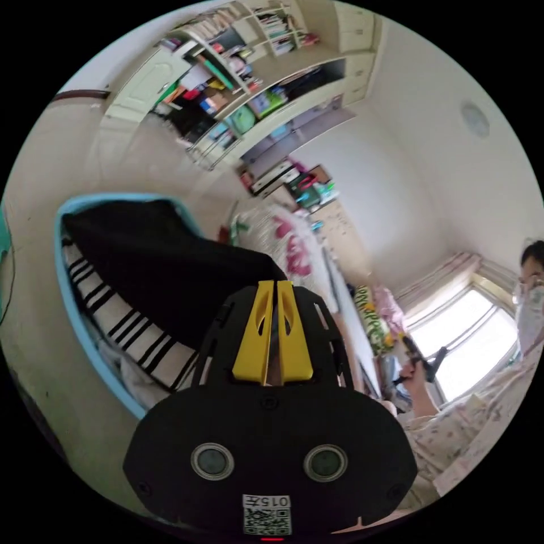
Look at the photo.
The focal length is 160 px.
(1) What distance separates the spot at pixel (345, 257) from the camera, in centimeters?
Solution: about 311.0 cm
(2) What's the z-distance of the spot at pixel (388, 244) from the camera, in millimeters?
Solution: about 2736 mm
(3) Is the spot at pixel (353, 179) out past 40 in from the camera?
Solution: yes
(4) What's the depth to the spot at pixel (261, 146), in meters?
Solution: about 2.465 m
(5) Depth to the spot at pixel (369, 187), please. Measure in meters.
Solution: about 2.447 m
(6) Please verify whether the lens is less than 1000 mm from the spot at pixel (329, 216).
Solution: no
